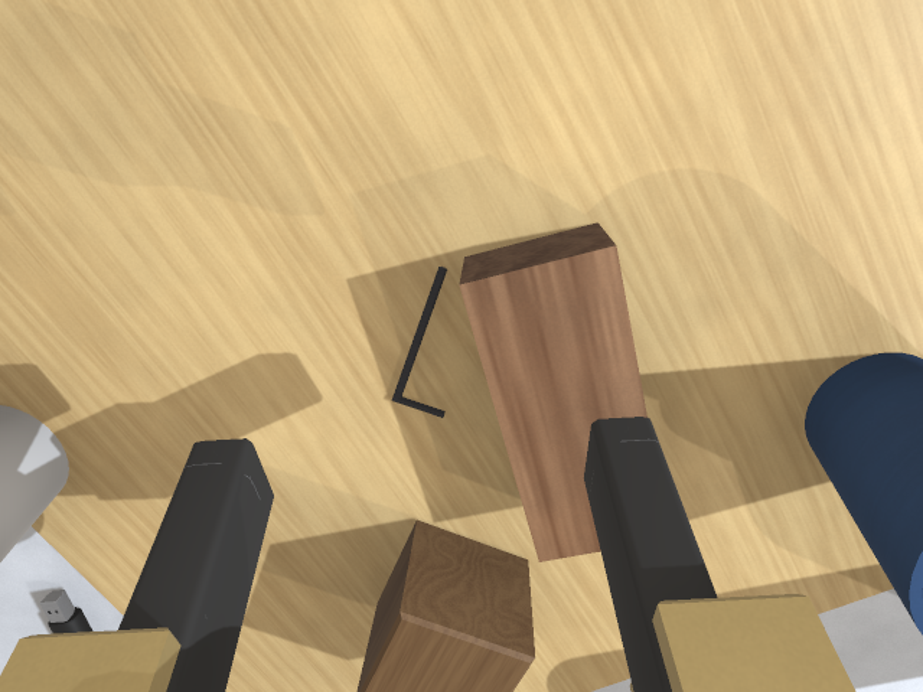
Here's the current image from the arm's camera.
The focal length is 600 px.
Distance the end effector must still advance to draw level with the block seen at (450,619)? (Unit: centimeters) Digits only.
0.8
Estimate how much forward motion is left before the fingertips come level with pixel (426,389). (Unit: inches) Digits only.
2.8
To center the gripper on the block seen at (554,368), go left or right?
right
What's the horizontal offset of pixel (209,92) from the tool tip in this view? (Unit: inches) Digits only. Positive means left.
+2.6
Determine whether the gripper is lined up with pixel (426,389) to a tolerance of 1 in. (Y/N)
N
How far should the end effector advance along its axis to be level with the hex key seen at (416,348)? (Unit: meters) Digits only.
0.073
